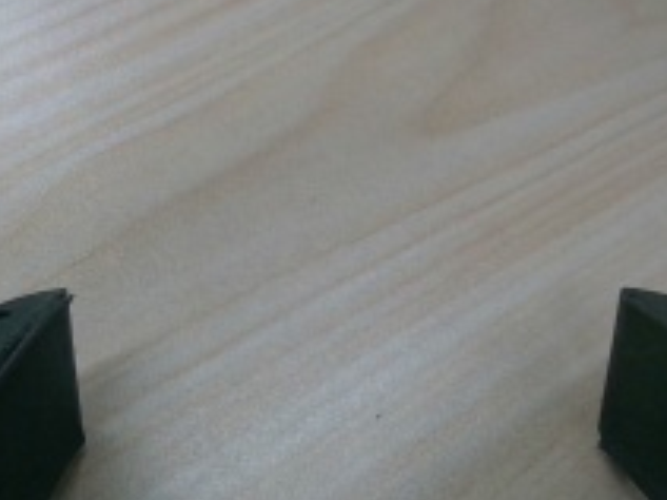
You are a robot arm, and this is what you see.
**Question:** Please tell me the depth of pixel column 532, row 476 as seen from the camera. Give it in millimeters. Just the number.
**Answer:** 102

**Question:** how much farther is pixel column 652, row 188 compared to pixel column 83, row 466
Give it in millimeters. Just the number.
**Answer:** 34

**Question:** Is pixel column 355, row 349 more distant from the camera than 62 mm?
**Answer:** Yes

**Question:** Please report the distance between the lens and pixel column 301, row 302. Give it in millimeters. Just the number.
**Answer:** 114

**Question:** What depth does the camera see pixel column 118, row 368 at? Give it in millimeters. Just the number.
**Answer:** 106

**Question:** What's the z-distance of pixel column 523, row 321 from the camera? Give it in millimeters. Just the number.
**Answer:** 115

